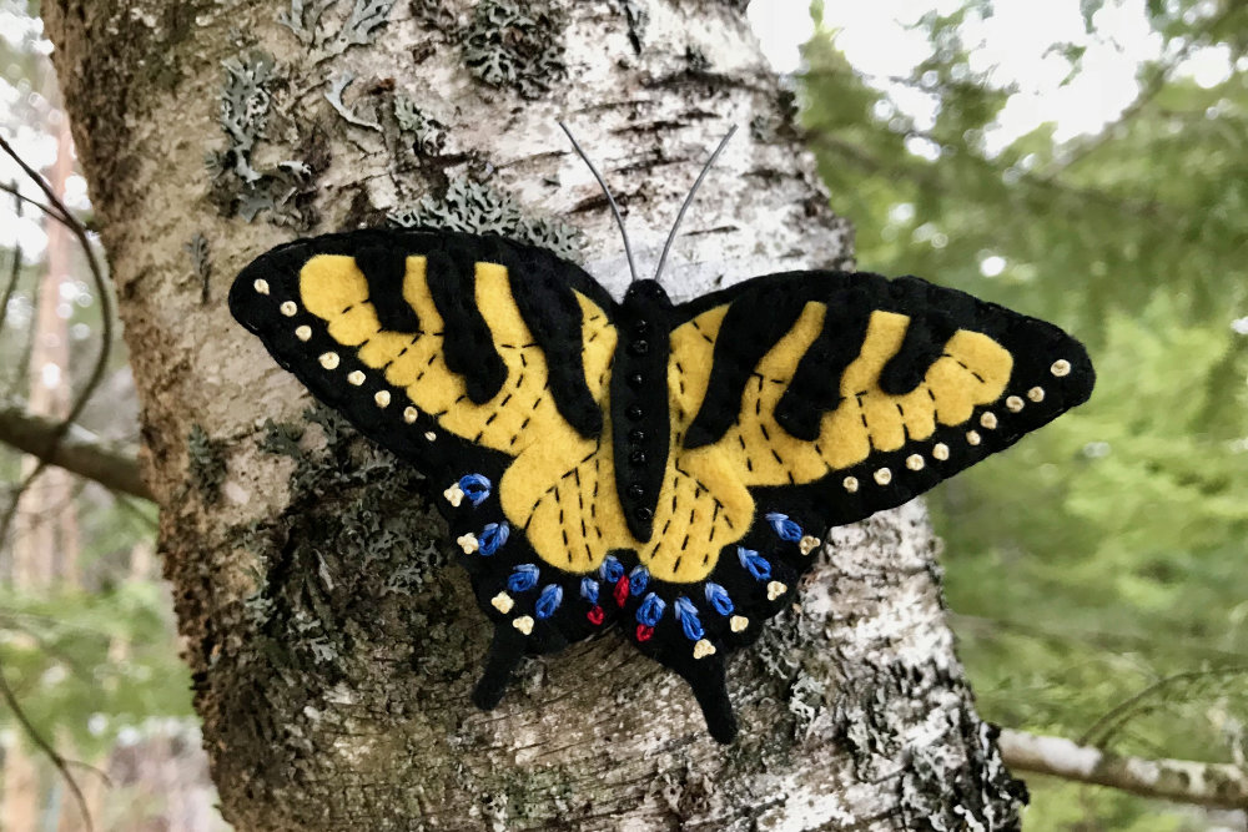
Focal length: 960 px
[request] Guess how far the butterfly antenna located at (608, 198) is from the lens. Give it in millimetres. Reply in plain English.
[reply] That's 168 mm.
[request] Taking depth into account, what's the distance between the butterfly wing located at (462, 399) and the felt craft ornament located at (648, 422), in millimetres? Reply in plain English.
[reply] Straight line: 30 mm.
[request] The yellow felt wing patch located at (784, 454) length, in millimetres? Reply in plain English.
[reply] About 58 mm, I think.
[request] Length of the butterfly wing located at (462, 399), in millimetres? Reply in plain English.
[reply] My estimate is 71 mm.
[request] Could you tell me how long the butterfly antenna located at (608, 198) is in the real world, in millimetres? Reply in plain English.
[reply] I'd put the butterfly antenna located at (608, 198) at 29 mm.
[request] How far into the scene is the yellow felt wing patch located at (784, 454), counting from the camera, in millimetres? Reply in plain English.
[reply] It's roughly 155 mm from the lens.
